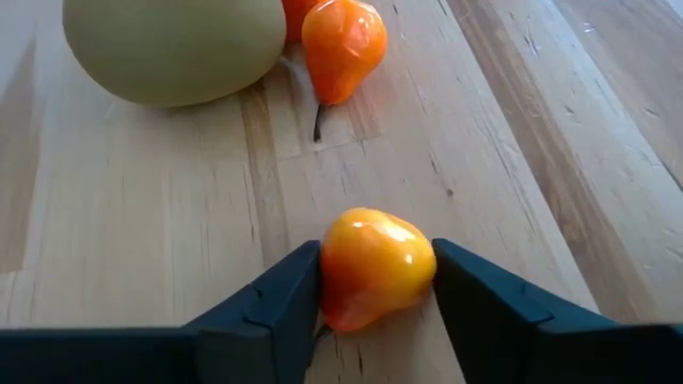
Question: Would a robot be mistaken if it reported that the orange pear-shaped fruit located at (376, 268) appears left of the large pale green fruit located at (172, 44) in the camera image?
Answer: yes

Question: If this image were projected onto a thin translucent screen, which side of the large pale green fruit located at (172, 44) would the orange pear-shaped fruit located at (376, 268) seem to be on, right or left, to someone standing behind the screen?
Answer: left

